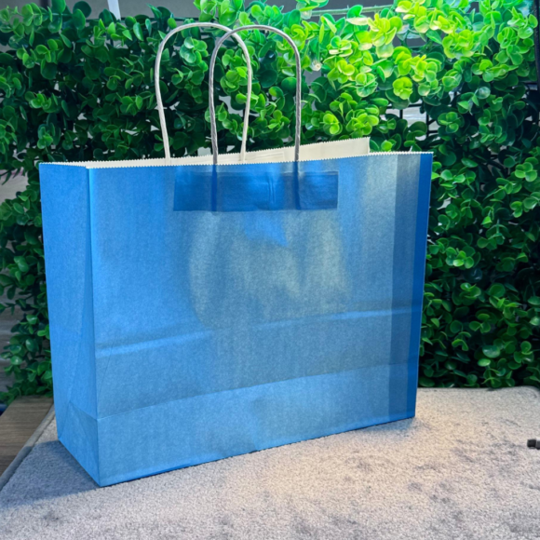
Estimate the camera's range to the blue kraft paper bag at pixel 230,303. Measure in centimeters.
Estimated at 78.5 cm.

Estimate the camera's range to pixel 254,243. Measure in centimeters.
Estimated at 78.1 cm.

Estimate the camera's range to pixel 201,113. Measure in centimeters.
Estimated at 92.4 cm.

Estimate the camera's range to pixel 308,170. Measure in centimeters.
Estimated at 78.0 cm.

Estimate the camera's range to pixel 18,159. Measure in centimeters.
Estimated at 94.3 cm.

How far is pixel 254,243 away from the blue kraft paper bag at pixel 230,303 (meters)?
It's about 0.058 m.

